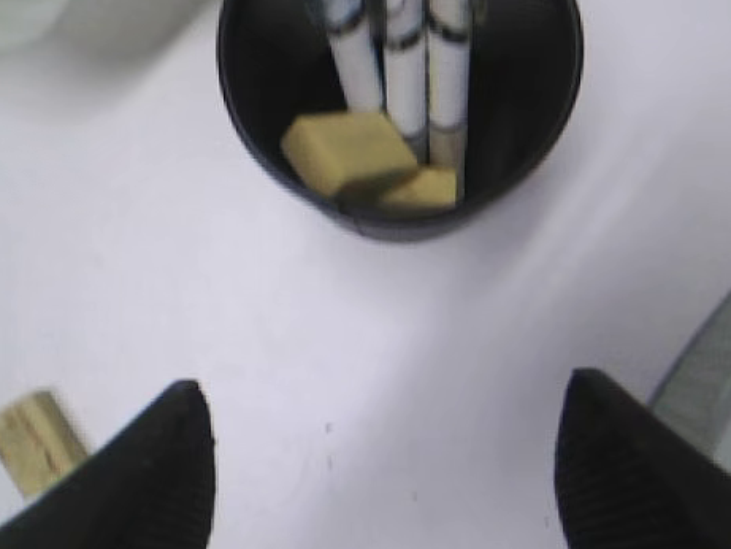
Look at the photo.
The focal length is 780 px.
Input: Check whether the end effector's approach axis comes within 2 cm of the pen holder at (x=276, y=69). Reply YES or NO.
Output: NO
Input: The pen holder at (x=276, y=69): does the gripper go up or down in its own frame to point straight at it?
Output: up
